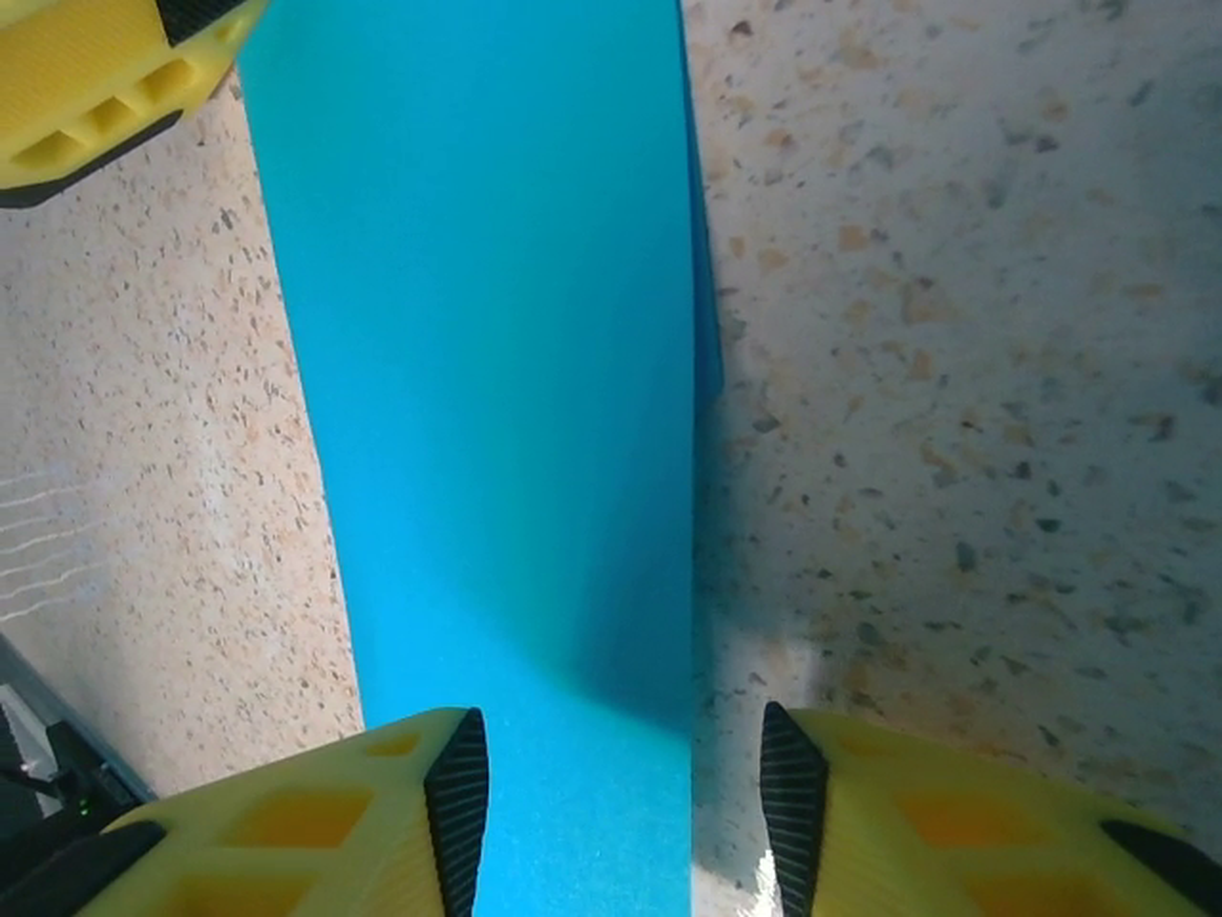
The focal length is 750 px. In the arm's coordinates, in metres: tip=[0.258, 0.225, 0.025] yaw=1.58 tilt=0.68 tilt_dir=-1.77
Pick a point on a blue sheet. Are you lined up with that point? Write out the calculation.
Blue sheet: at (472, 163)
Going straight down, the gripper lands at: (706, 673)
Gap right in the picture ≈ -0.039 m
Gap up in the picture ≈ 0.069 m
Picture right, in the arm's axes = (cos(yaw), sin(yaw)) = (cos(1.58), sin(1.58)) = (-0.009, 1.000)
Picture up, in the arm's axes = (-sin(yaw), cos(yaw)) = (-1.000, -0.009)
Move = gap right × picture right + gap up × picture up = -0.039 × (-0.009, 1.000) + 0.069 × (-1.000, -0.009) = (-0.069, -0.040) m
Target = tip + move = (0.258, 0.225) + (-0.069, -0.040) = (0.189, 0.185) m
Length of the move = √((-0.069)² + (-0.040)²) = 0.080 m
Lined up (within 0.02 m)? 0.080 ≥ 0.02, so no
